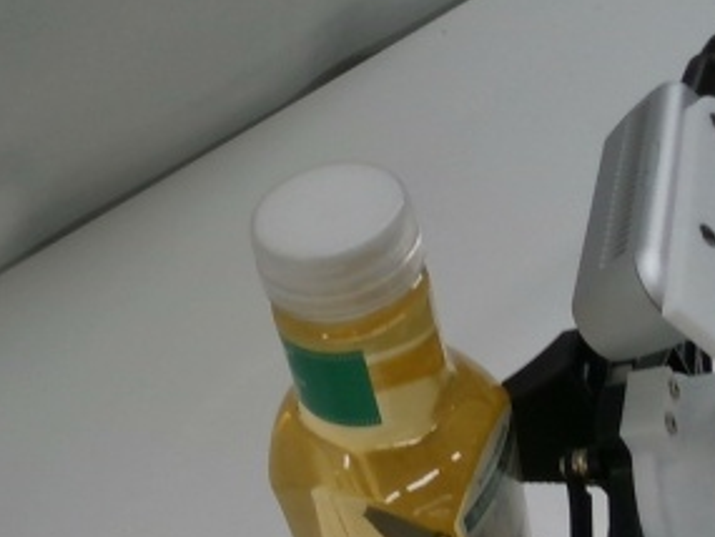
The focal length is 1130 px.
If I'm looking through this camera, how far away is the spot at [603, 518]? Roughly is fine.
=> ~35 cm
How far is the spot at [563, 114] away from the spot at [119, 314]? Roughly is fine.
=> ~24 cm
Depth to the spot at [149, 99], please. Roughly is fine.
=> ~54 cm
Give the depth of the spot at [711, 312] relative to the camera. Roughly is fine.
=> ~22 cm
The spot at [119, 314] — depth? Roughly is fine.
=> ~52 cm
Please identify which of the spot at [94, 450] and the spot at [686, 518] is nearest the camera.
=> the spot at [686, 518]
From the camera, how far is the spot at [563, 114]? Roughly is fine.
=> ~57 cm
